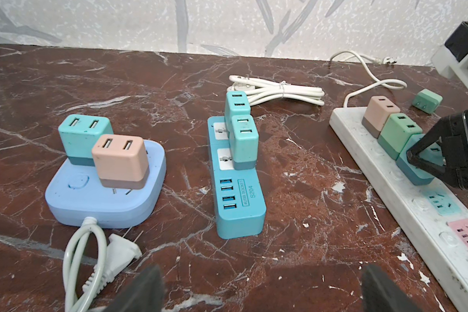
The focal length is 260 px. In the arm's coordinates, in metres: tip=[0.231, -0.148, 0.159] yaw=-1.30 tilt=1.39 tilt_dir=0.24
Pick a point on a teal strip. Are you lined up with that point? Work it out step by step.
Teal strip: at (237, 190)
Spot straight below the gripper: below the picture
Error right in the picture: about -0.005 m
Error up in the picture: about 0.144 m
Picture right, in the arm's axes = (cos(yaw), sin(yaw)) = (cos(-1.30), sin(-1.30)) = (0.267, -0.964)
Picture up, in the arm's axes = (-sin(yaw), cos(yaw)) = (0.964, 0.267)
Move = error right * picture right + error up * picture up = -0.005 * (0.267, -0.964) + 0.144 * (0.964, 0.267) = (0.137, 0.043) m
New position = tip + move = (0.231, -0.148) + (0.137, 0.043) = (0.368, -0.105) m
Distance to move = sqrt(0.137^2 + 0.043^2) = 0.144 m
Lined up (within 0.02 m)? 0.144 >= 0.02, so no
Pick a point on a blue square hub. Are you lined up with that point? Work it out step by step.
Blue square hub: at (71, 197)
Spot straight below the gripper: below the picture
Error right in the picture: about -0.161 m
Error up in the picture: about 0.119 m
Picture right, in the arm's axes = (cos(yaw), sin(yaw)) = (cos(-1.30), sin(-1.30)) = (0.267, -0.964)
Picture up, in the arm's axes = (-sin(yaw), cos(yaw)) = (0.964, 0.267)
Move = error right * picture right + error up * picture up = -0.161 * (0.267, -0.964) + 0.119 * (0.964, 0.267) = (0.072, 0.187) m
New position = tip + move = (0.231, -0.148) + (0.072, 0.187) = (0.303, 0.039) m
Distance to move = sqrt(0.072^2 + 0.187^2) = 0.200 m
Lined up (within 0.02 m)? 0.200 >= 0.02, so no
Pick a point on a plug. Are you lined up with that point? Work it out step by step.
Plug: at (413, 172)
Spot straight below the gripper: below the picture
Error right in the picture: about 0.208 m
Error up in the picture: about 0.181 m
Picture right, in the arm's axes = (cos(yaw), sin(yaw)) = (cos(-1.30), sin(-1.30)) = (0.267, -0.964)
Picture up, in the arm's axes = (-sin(yaw), cos(yaw)) = (0.964, 0.267)
Move = error right * picture right + error up * picture up = 0.208 * (0.267, -0.964) + 0.181 * (0.964, 0.267) = (0.230, -0.152) m
New position = tip + move = (0.231, -0.148) + (0.230, -0.152) = (0.461, -0.300) m
Distance to move = sqrt(0.230^2 + (-0.152)^2) = 0.276 m
Lined up (within 0.02 m)? 0.276 >= 0.02, so no
